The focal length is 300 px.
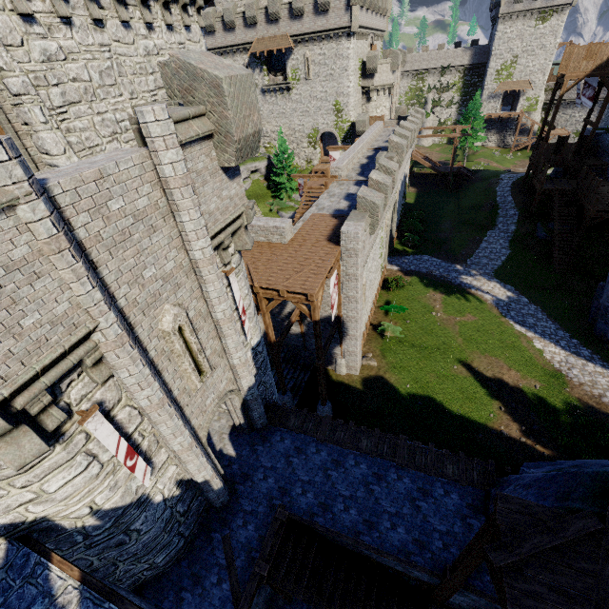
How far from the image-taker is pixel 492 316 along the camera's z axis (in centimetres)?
2477

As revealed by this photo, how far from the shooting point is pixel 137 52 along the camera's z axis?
32.2ft

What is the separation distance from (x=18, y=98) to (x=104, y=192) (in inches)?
182

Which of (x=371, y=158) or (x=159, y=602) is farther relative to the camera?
(x=371, y=158)

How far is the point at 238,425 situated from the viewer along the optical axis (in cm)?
1222

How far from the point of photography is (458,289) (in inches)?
1099

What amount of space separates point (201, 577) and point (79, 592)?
16.8 ft

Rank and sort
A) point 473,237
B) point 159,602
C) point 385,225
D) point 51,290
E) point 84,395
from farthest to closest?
point 473,237 > point 385,225 > point 159,602 > point 84,395 > point 51,290

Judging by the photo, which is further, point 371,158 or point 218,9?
point 218,9

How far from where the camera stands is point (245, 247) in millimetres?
9539

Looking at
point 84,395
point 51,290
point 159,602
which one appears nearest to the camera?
point 51,290

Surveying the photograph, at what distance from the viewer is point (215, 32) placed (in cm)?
3859

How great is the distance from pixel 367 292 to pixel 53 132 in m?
19.3

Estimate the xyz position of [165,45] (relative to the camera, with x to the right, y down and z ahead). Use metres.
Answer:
(-4.90, -9.12, 10.71)

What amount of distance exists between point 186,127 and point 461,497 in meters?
13.0

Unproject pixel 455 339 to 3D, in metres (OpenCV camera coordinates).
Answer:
(11.52, 2.65, 23.25)

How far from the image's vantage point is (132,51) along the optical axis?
381 inches

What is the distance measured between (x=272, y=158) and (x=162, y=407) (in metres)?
41.7

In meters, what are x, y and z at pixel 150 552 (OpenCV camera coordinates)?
(-4.18, 6.74, 8.28)

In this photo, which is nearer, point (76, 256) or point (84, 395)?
point (76, 256)

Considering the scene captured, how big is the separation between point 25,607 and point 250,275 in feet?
37.7

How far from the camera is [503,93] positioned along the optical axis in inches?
2247

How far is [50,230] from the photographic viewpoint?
4289 mm
